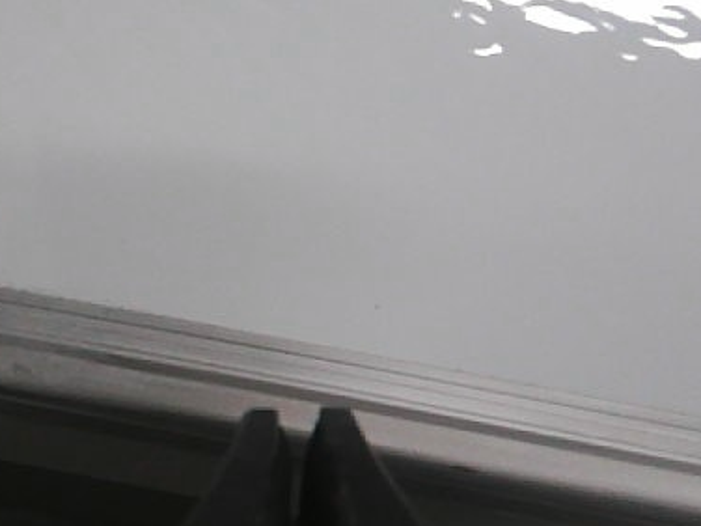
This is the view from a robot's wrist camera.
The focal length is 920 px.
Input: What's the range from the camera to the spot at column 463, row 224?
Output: Roughly 18.6 centimetres.
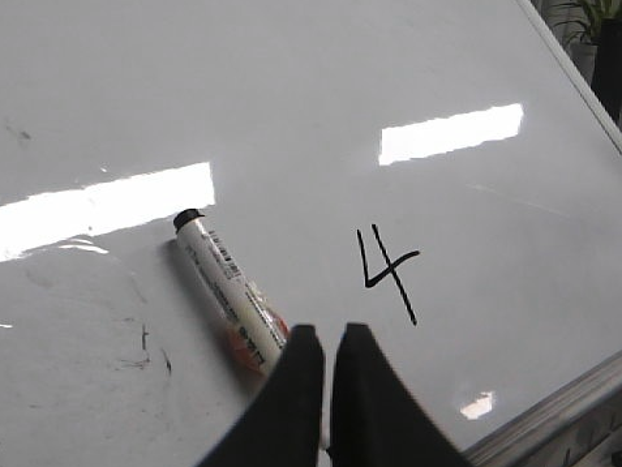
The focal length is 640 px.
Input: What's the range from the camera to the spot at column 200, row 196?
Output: Roughly 32.7 centimetres.
